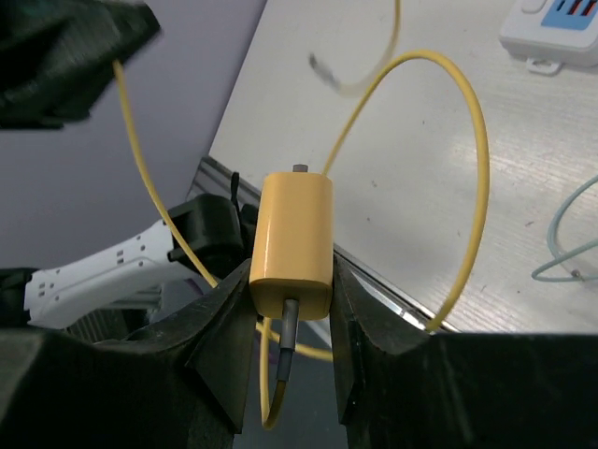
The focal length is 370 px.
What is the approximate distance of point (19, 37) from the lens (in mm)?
170

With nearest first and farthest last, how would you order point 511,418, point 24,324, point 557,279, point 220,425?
point 511,418 → point 220,425 → point 557,279 → point 24,324

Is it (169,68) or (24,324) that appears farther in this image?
(169,68)

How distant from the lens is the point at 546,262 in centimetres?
28.8

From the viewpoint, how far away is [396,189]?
398mm

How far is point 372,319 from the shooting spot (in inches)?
3.37

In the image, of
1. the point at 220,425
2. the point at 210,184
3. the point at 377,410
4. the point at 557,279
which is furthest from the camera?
the point at 210,184

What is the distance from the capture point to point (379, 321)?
0.277ft

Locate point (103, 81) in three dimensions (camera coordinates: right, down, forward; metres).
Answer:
(-0.103, -0.071, 0.184)

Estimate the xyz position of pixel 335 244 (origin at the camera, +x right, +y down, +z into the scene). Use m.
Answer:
(0.036, 0.027, 0.446)

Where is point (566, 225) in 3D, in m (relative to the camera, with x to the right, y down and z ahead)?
(0.203, 0.003, 0.282)

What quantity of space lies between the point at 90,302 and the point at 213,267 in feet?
0.521

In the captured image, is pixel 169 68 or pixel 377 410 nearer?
pixel 377 410

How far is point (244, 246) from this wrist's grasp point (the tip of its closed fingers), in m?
0.285

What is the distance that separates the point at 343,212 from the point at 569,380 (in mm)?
416

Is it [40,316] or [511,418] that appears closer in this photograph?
[511,418]

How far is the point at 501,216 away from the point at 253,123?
1.405ft

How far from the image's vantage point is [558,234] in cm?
28.6

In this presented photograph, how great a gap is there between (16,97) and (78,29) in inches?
1.71

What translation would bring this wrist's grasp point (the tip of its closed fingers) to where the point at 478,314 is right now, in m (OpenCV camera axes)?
(0.155, 0.062, 0.168)

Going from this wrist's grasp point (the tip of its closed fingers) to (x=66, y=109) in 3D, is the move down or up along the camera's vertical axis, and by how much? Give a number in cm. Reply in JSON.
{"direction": "up", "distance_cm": 7.9}

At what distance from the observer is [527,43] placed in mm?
301

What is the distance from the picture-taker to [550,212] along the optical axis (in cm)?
29.1

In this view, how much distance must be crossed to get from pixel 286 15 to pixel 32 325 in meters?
0.572

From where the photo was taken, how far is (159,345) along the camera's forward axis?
6.6 cm

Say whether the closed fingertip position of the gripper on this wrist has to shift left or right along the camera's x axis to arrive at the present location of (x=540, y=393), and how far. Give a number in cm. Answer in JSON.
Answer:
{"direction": "right", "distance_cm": 2.5}

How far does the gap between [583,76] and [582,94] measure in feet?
0.050
